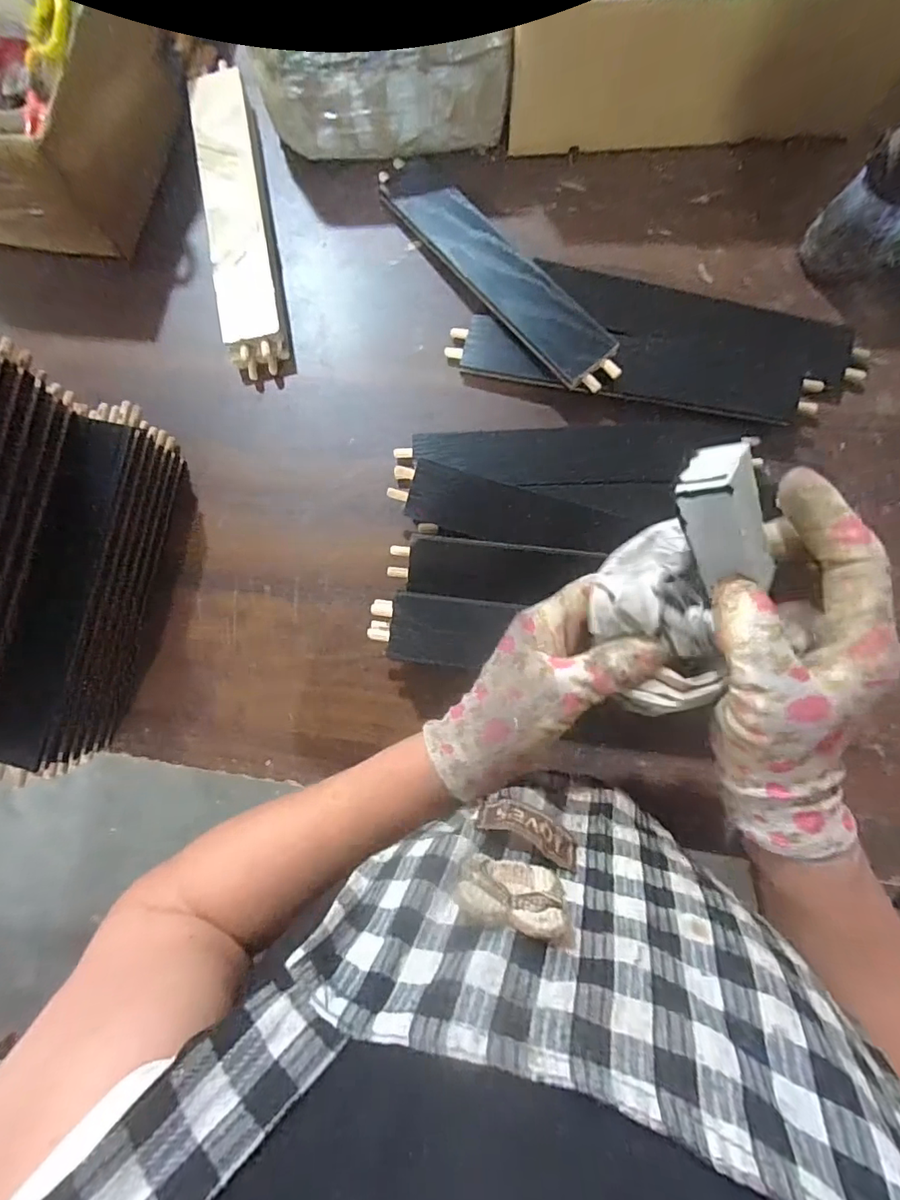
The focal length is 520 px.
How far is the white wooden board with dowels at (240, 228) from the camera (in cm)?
51.0
